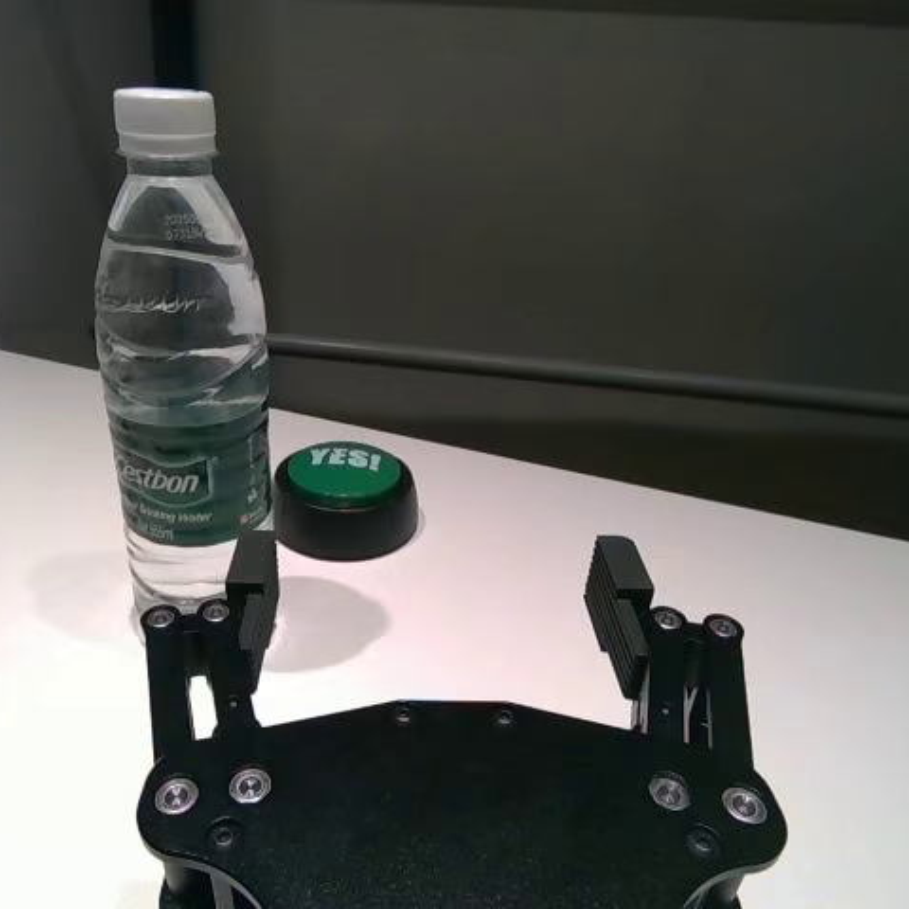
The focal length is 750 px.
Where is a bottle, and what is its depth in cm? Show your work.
Position in the image: (177, 362)
Edge pixels: (96, 354), (266, 339)
Apparent span = √((266 - 96)² + (354 - 339)²) = 171 px
Actual span ≈ 6.2 cm
Distance from the camera = focal length × actual span / apparent span = 750 × 6.2 / 171 = 27.2 cm
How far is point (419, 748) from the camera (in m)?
0.11
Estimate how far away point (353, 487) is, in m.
0.41
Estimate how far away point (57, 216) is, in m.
0.77
